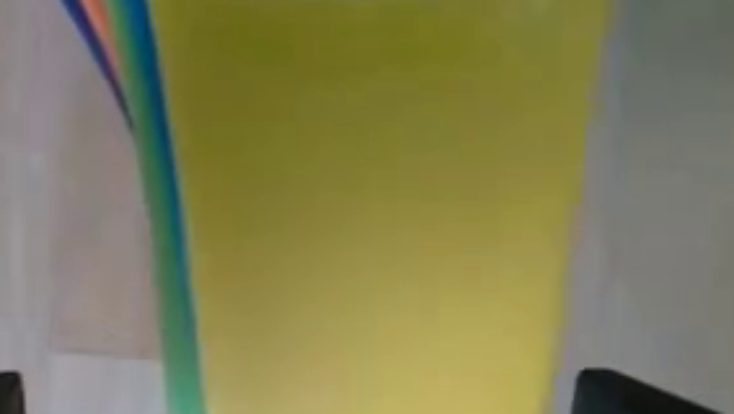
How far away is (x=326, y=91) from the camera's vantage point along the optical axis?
0.07 meters

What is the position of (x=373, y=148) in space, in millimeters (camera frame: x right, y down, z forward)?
(0, -5, 76)

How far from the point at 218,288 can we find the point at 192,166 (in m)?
0.01

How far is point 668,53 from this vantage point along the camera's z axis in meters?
0.15

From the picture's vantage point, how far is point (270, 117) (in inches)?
2.91

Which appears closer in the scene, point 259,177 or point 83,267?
point 259,177

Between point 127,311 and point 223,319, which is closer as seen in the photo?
point 223,319

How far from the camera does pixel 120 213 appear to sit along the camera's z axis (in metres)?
0.14

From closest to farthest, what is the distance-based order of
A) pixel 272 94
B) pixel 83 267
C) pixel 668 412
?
pixel 272 94, pixel 668 412, pixel 83 267

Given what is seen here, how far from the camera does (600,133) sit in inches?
5.85

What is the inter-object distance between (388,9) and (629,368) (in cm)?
9.8

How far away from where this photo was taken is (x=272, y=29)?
7.1cm

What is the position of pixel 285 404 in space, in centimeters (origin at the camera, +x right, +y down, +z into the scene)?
(-0.8, 2.0, 8.3)

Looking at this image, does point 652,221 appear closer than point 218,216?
No

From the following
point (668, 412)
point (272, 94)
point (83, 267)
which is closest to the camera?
point (272, 94)

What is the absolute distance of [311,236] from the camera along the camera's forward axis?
0.08 meters

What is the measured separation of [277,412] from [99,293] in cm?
6.9

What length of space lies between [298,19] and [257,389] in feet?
0.12

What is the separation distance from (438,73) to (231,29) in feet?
0.06

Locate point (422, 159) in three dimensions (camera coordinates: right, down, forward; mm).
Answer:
(5, -4, 77)

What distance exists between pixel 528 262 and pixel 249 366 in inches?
1.11

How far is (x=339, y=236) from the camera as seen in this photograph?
3.06 inches

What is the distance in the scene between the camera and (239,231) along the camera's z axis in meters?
0.08
